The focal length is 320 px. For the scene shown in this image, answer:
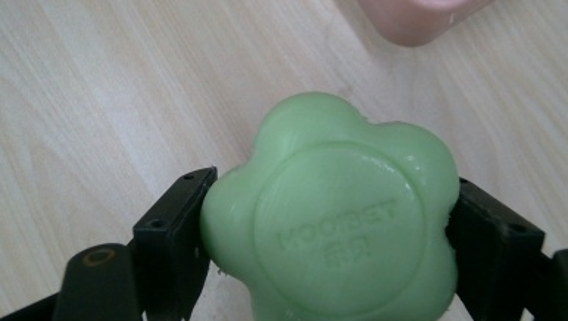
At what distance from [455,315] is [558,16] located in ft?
0.534

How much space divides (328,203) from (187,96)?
117 millimetres

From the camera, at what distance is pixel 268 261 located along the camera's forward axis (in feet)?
0.227

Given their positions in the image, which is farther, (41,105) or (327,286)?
(41,105)

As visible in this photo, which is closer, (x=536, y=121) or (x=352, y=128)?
(x=352, y=128)

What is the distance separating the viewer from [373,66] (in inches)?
6.37

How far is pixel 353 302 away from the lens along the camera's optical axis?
6.8cm

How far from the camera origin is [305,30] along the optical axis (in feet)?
0.535

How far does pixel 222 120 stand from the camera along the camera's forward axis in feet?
0.524

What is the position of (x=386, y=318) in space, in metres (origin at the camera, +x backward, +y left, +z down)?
(-0.070, -0.023, 0.035)

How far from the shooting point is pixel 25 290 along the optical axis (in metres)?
0.154

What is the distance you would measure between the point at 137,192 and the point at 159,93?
0.050 meters

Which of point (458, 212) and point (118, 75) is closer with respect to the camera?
point (458, 212)

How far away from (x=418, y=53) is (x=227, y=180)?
0.134 m

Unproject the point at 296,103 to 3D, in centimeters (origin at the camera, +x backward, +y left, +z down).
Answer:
(-7.4, -0.3, -1.3)

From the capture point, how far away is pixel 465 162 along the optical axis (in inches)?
6.25

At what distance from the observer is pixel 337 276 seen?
6.8 cm

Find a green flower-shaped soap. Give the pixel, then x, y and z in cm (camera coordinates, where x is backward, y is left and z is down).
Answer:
(330,224), at (-6.8, -1.0, 1.4)
